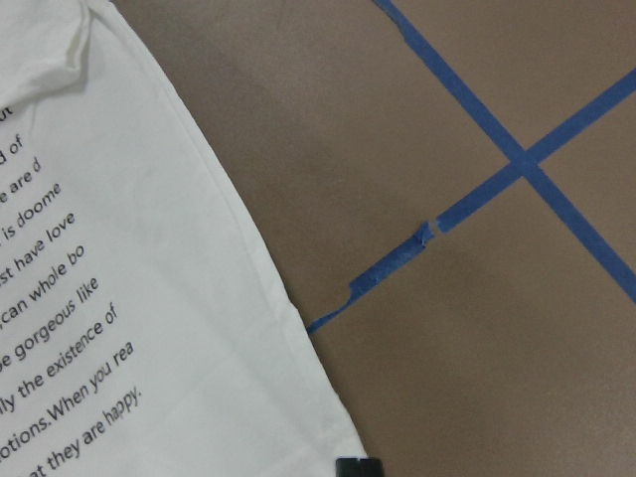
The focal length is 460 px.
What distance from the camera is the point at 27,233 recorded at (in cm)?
28.6

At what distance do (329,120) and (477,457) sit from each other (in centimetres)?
20.2

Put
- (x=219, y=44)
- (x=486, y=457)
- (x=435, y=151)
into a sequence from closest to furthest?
(x=486, y=457) < (x=435, y=151) < (x=219, y=44)

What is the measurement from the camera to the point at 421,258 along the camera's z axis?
10.04 inches

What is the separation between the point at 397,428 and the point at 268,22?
0.837ft

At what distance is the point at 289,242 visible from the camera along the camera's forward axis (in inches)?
10.50

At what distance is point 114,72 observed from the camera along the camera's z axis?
0.30m

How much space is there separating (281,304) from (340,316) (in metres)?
0.03

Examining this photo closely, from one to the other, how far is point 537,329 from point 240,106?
213 millimetres

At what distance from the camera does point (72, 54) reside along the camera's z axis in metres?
0.31

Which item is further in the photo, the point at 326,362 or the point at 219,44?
the point at 219,44

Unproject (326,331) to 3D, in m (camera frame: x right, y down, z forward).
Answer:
(0.004, 0.052, 0.255)

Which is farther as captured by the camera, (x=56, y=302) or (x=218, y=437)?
(x=56, y=302)

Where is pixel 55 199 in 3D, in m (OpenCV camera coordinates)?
(-0.165, -0.024, 0.287)

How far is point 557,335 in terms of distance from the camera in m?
0.24

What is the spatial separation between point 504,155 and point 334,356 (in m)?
0.15

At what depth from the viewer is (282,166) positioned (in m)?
0.28

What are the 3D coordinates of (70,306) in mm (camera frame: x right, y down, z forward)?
(-149, 41, 274)

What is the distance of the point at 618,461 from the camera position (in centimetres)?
22.5

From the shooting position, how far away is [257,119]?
0.930 feet

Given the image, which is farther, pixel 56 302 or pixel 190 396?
pixel 56 302

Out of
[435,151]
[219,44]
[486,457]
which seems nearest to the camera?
[486,457]

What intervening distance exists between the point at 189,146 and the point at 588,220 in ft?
0.76
